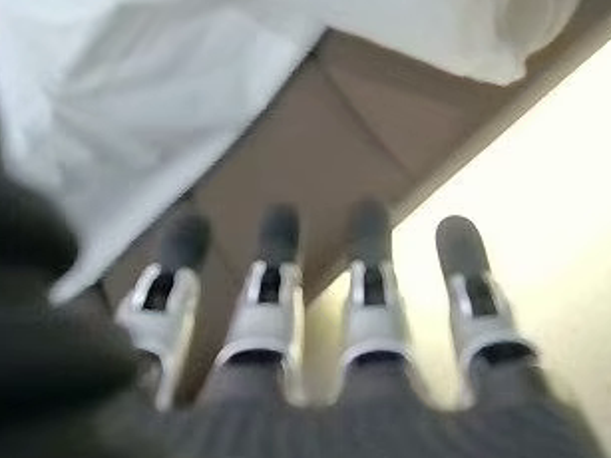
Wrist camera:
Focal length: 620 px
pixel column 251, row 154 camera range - 56.4 centimetres
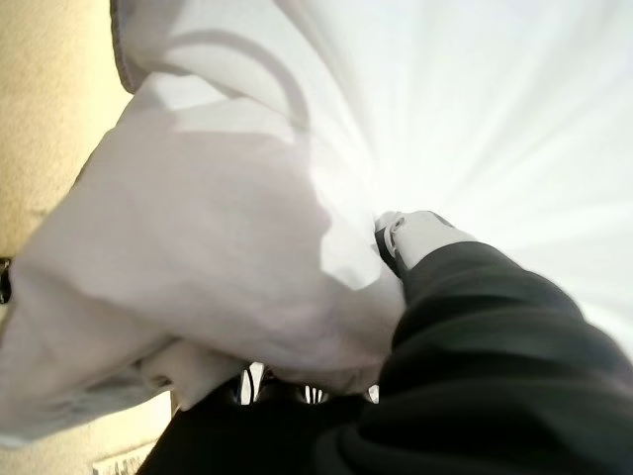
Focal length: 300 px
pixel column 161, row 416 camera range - 39.6 centimetres
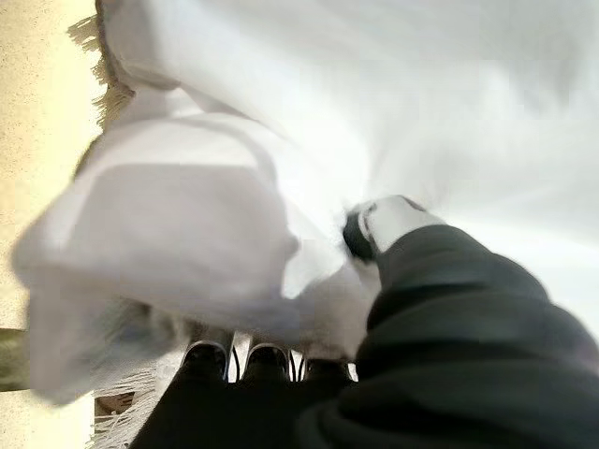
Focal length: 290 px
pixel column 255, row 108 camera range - 10.1 centimetres
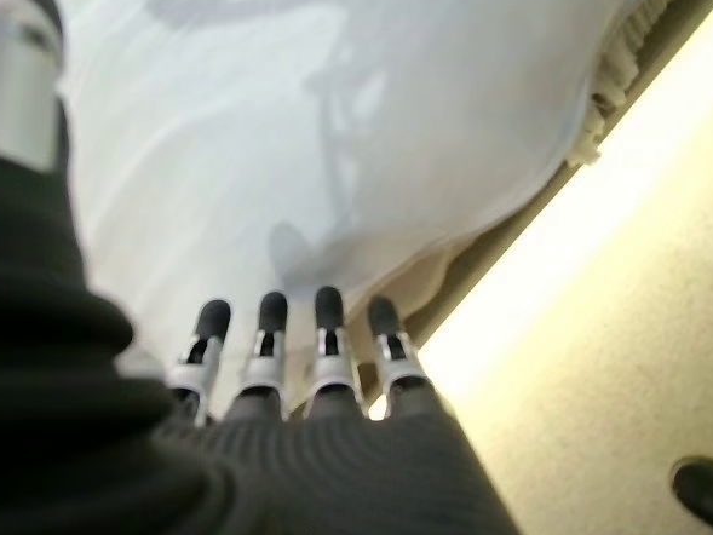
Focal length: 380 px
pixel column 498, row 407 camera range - 49.4 centimetres
